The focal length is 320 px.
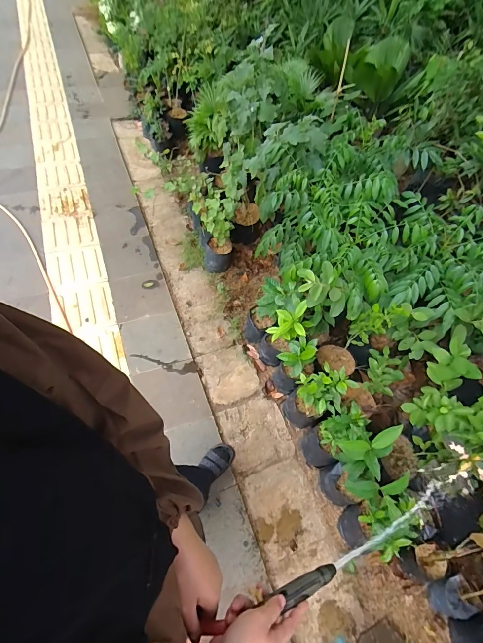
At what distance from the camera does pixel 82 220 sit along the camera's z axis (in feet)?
6.802

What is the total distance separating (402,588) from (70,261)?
2.212 metres

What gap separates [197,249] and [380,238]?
1100 mm

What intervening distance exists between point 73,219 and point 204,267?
912 millimetres

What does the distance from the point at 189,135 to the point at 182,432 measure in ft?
6.425

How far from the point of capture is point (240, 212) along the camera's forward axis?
202.3 cm

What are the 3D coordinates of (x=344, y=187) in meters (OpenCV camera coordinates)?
(0.486, -0.633, 1.534)

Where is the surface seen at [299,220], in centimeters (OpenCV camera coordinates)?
(27.5, -48.4, 155.3)

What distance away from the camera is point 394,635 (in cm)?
114.5

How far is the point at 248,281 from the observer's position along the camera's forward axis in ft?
6.733

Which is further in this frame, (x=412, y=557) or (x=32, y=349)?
(x=412, y=557)

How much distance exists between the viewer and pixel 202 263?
199.1 centimetres

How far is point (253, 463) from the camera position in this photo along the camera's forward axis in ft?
4.631

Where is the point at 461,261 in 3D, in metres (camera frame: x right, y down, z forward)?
(1.023, -0.280, 1.516)

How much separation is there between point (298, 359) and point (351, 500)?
0.576 metres

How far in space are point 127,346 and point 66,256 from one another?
2.450 feet

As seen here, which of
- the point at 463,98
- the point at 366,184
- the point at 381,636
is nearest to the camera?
the point at 381,636

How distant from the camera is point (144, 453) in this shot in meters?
0.402

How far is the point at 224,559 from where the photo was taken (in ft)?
3.925

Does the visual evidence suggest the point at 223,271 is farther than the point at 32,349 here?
Yes

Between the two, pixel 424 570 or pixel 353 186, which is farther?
pixel 353 186

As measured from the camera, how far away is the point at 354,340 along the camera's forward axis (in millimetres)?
1464

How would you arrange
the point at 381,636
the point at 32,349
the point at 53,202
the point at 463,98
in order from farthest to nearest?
the point at 53,202, the point at 463,98, the point at 381,636, the point at 32,349
